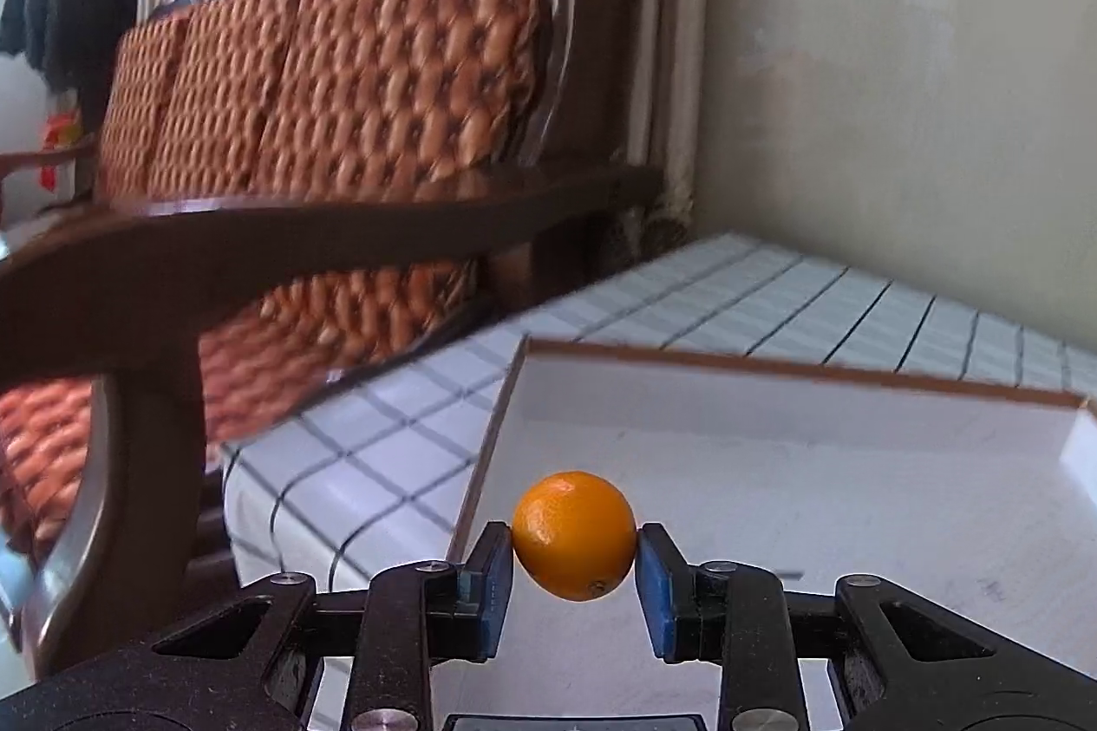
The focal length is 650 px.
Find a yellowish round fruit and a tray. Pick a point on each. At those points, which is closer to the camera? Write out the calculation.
Yellowish round fruit: pixel (573, 525), depth: about 13.9 cm
Tray: pixel (1007, 505), depth: about 27.5 cm
Depths: 13.9 < 27.5
Answer: yellowish round fruit
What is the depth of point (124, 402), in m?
0.305
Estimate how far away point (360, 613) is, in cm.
9.0
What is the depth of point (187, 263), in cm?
28.5
